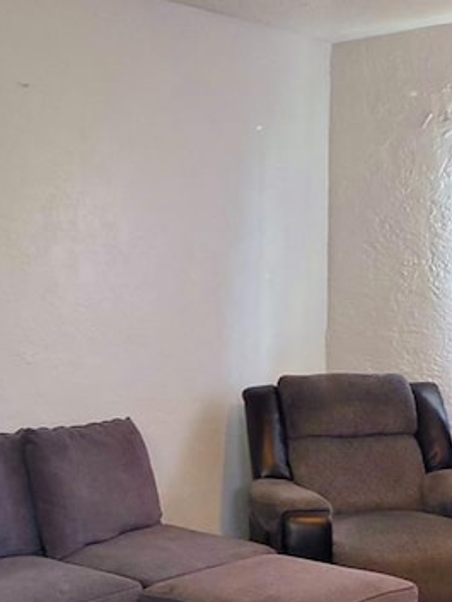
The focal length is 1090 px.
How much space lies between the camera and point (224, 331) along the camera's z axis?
4763mm

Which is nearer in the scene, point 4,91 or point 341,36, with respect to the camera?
point 4,91

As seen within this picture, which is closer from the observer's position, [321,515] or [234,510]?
[321,515]

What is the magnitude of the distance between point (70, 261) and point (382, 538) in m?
1.56

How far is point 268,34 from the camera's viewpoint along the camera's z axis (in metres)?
4.98

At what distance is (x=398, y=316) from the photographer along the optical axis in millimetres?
5058

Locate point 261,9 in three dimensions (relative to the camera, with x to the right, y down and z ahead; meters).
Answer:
(0.15, -1.17, 4.64)

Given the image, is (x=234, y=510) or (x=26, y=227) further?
(x=234, y=510)

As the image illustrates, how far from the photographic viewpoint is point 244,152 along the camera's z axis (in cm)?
486

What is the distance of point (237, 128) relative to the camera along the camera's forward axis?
4826 millimetres

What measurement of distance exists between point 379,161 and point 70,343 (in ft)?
5.93

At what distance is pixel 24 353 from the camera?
399 cm

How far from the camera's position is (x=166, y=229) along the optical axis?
4514 mm

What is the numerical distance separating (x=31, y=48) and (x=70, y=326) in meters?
1.00

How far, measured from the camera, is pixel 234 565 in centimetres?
344

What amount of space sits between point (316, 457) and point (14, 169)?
164 centimetres

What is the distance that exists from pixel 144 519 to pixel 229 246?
1.39m

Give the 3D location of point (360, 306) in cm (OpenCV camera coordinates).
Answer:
(64, 3, 517)

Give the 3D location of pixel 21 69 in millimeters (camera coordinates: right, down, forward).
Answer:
(-723, -808, 4004)

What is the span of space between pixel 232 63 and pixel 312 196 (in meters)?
0.76

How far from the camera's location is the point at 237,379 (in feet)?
15.8
